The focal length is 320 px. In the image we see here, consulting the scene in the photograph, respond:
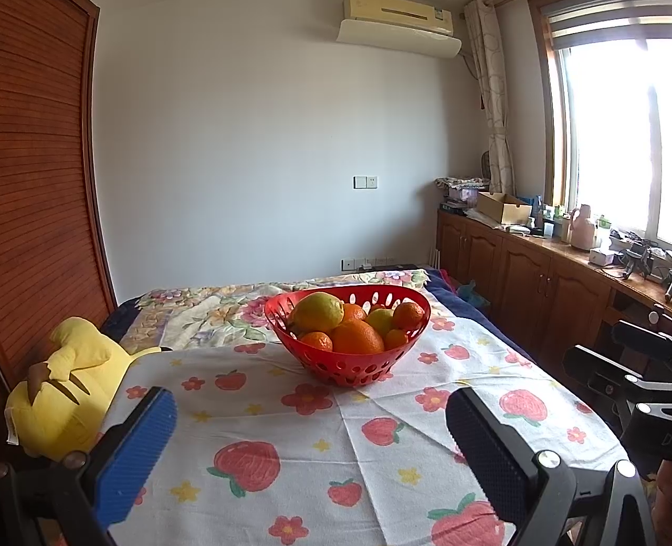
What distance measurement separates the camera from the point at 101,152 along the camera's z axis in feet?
5.634

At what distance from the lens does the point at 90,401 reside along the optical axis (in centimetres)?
47.9

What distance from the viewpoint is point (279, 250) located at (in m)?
2.262

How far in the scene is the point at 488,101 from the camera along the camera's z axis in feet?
6.073

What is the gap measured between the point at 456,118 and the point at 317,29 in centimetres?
122.1

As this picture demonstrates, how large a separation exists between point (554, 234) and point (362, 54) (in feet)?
5.666

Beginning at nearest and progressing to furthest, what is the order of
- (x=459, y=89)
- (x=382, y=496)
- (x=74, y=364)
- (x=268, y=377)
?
1. (x=382, y=496)
2. (x=268, y=377)
3. (x=74, y=364)
4. (x=459, y=89)

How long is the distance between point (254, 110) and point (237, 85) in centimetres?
22.5

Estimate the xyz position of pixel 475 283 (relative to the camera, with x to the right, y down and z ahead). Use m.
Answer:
(0.930, 0.058, 2.004)

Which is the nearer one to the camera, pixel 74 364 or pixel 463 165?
pixel 74 364

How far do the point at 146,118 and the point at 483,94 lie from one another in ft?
7.642

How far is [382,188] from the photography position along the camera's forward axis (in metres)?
2.262

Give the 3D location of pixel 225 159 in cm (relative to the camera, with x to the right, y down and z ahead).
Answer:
(-72.2, -76.7, 197.4)

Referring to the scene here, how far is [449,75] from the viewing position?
205.8 centimetres

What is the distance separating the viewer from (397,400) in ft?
1.356

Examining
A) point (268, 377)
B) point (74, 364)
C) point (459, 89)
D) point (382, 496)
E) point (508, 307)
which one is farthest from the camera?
point (459, 89)

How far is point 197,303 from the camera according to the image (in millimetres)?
1293

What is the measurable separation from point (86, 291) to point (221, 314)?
0.561m

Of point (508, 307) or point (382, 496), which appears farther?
point (508, 307)

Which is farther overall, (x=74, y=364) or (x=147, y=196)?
(x=147, y=196)

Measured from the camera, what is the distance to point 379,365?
39.6 cm

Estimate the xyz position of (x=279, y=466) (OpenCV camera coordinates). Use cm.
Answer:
(-5.9, 21.0, 30.2)

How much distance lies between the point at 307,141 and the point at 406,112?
0.755 metres
